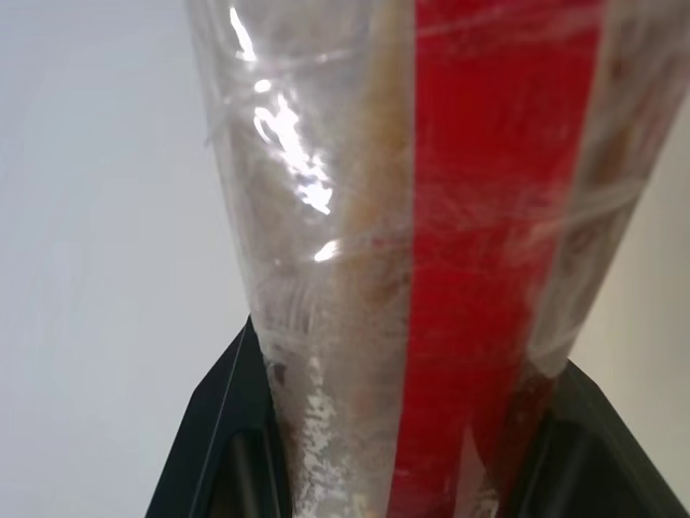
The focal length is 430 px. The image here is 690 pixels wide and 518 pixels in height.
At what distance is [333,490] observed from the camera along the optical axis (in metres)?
0.07

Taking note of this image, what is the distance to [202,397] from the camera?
65mm

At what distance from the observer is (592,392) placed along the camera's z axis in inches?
2.87

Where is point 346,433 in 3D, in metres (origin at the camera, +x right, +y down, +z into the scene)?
(0.000, 0.026, 0.065)

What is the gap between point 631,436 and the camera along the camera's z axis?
6.8 centimetres

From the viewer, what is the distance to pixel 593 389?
74 mm

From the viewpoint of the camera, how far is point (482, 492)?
0.218 ft

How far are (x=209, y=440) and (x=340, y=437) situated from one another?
19 mm

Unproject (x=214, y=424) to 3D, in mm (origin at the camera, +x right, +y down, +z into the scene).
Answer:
(-19, 24, 61)

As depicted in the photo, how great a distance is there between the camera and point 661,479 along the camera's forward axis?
6.2 centimetres

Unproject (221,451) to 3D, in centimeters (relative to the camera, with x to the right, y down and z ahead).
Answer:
(-1.7, 2.6, 5.8)

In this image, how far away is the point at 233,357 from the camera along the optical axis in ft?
0.23

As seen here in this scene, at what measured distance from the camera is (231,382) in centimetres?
6.6
